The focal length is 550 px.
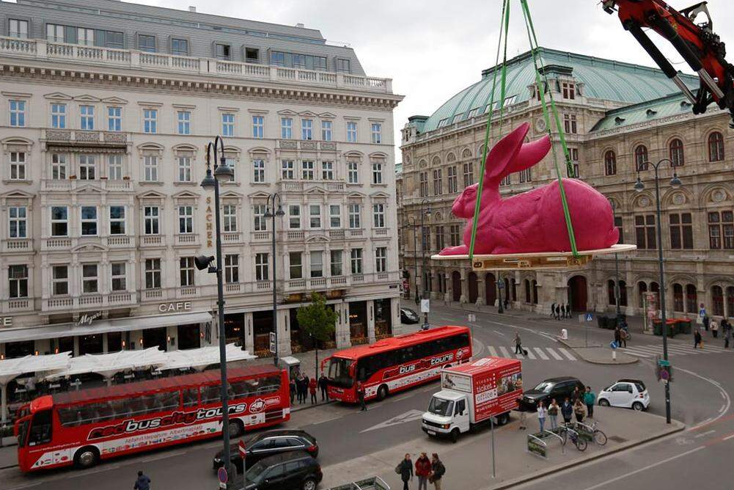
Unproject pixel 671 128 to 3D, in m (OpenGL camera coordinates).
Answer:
(27.72, 10.65, -51.58)

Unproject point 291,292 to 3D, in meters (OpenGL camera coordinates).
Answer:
(-5.62, -3.51, -40.14)

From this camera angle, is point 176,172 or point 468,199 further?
point 176,172

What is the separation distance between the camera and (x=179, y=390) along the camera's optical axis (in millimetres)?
22666

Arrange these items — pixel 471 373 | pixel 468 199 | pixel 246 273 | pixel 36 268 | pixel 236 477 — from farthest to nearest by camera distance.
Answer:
pixel 246 273
pixel 36 268
pixel 471 373
pixel 236 477
pixel 468 199

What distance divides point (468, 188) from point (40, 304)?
31.4m

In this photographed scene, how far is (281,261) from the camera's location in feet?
133

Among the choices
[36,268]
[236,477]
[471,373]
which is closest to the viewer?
[236,477]

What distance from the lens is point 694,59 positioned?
10.1m

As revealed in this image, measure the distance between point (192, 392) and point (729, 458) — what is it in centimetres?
2035

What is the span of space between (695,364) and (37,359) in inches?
1502

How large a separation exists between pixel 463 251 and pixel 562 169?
4724cm

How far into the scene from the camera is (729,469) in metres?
18.3

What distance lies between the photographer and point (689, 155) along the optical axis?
5012 centimetres

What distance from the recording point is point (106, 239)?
3438cm

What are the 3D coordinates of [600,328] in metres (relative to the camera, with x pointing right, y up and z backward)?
(20.80, -7.47, -49.78)

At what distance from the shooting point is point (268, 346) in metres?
40.2

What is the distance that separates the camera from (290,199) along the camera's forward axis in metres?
40.9

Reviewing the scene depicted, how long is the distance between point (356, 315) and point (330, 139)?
14.3 m

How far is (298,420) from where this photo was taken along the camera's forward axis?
26424 mm

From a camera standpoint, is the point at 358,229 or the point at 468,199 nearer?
the point at 468,199

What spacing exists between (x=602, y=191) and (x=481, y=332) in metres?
21.2

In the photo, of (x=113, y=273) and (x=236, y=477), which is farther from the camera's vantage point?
(x=113, y=273)
